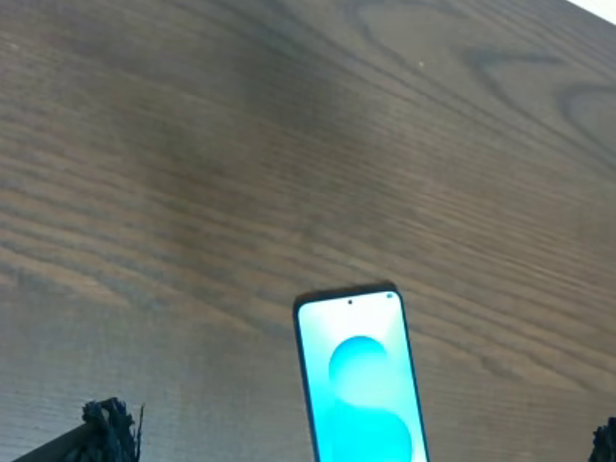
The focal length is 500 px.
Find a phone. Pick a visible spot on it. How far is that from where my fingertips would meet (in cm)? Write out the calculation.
Where the fingertips would meet: pixel (358, 450), depth ≈ 9.5 cm
Phone: pixel (351, 324), depth ≈ 32.6 cm
Forward = object depth - fingertip depth = 32.6 - 9.5 = 23.1 cm
Right of the fingertips ≈ -0.7 cm
Down from the fingertips ≈ -0.1 cm
Straight-line distance = sqrt(forward^2 + right^2 + down^2) = sqrt(23.1^2 + (-0.7)^2 + (-0.1)^2) = 23.1 cm
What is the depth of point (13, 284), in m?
0.270
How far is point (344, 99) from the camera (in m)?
0.359
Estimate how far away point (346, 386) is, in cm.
31.9
